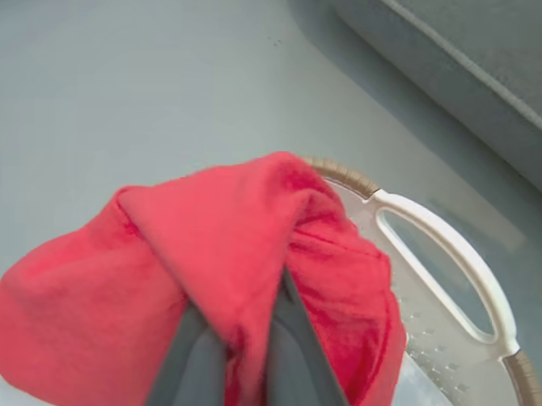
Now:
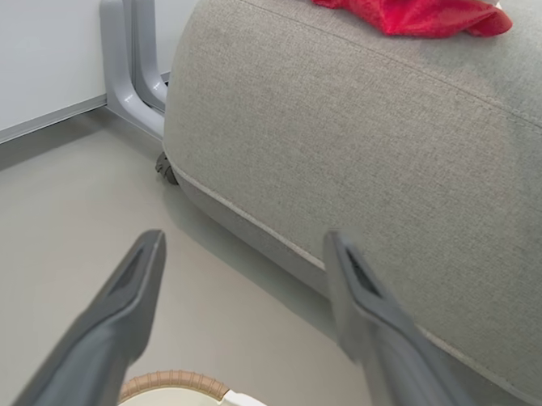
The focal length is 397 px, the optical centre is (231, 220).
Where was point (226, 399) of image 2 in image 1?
[376, 197]
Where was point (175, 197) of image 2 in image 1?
[305, 0]
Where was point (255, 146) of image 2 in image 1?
out of view
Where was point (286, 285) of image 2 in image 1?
[424, 116]
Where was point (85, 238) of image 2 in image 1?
[201, 36]
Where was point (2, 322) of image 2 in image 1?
[120, 112]
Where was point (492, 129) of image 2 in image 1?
out of view
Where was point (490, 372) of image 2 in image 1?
out of view
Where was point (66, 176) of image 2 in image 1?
out of view
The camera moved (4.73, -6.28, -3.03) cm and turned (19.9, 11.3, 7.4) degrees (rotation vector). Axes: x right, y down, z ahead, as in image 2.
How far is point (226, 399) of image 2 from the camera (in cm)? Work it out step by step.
Match in image 1: (376, 197)
Lens distortion: small
Without the rotation = (376, 197) rotated by (-19.9, -11.3, -7.4) degrees = (300, 322)
Shift in y = 322 - 399 = -77 px
Pixels from centre = 322 - 220 = 102 px
Depth = (focal length * move down - pixels from centre * move ahead) / shift = (397 * (-6.28) - 102 * (-3.03)) / (-77) = (-2493.16 - (-309.06)) / (-77) = -2184.1 / (-77) = 28.4 cm
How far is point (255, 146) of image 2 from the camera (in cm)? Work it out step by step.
Match in image 1: out of view, so can't triangulate
Depth ~ 40.6 cm
